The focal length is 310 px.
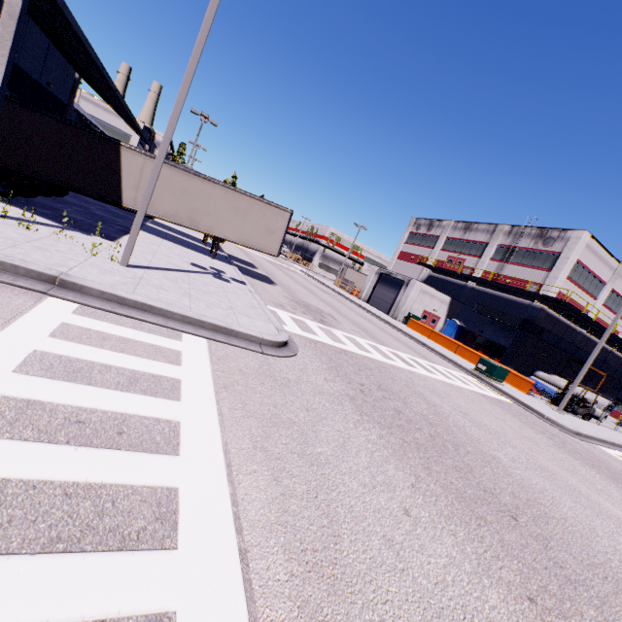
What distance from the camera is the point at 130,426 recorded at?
3.55 meters

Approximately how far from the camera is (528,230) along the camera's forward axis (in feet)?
109

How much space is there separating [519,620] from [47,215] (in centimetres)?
1853

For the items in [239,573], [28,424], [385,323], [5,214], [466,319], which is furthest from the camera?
[466,319]

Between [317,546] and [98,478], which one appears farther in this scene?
[317,546]

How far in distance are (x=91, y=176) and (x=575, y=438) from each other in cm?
2596

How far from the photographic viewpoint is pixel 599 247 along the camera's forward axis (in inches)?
1184

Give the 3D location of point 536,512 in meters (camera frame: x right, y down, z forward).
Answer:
(4.29, 3.82, 5.90)

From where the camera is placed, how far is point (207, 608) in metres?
2.23

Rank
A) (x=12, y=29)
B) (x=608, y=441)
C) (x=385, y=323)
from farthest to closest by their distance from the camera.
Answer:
(x=385, y=323), (x=608, y=441), (x=12, y=29)

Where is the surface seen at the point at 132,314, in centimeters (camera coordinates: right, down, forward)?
(-360, 7, 627)

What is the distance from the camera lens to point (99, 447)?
3107 mm

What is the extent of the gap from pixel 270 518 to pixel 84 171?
55.5 feet

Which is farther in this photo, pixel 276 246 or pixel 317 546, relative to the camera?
pixel 276 246

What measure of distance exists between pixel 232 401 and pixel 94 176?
14804 millimetres

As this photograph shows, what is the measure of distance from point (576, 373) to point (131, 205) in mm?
46311

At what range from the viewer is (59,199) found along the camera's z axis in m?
19.2

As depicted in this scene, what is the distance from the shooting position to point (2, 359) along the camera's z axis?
3.67m

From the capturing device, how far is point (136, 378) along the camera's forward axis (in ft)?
14.6

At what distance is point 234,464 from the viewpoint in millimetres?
3693

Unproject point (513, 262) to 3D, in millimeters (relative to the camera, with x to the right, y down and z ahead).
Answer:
(21807, -5177, 33469)

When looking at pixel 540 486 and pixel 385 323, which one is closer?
pixel 540 486

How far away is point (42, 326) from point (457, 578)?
6.43m
